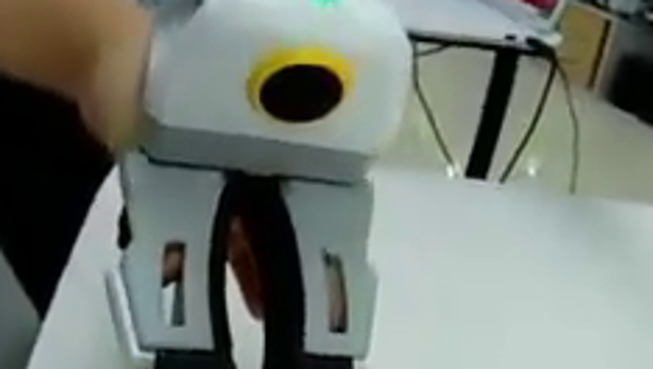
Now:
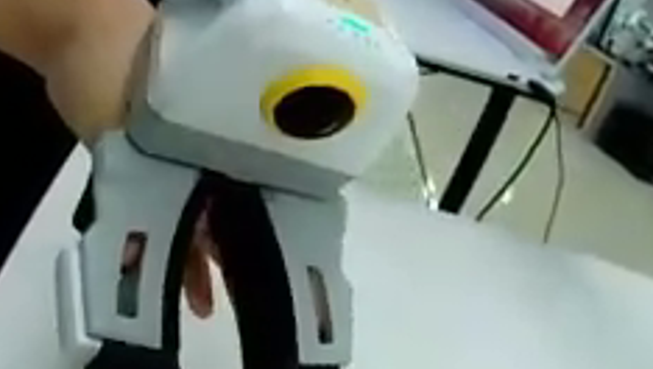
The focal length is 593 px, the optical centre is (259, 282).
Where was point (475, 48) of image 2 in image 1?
[469, 16]
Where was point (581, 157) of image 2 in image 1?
[596, 114]
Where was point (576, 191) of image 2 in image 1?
[595, 145]
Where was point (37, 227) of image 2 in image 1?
[85, 247]
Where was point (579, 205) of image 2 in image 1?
[600, 158]
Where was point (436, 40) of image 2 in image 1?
[429, 14]
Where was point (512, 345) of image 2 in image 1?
[556, 295]
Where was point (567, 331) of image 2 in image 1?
[608, 274]
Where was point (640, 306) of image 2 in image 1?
out of view
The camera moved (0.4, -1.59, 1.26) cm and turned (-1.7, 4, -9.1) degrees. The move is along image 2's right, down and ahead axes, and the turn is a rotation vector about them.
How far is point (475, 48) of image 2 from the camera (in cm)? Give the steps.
Same point in image 1: (469, 16)
Lens distortion: too large to triangulate
Depth by eye ≈ 51.7 cm
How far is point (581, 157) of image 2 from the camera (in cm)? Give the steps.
Same point in image 1: (596, 114)
Lens distortion: too large to triangulate
Depth by eye ≈ 386.2 cm
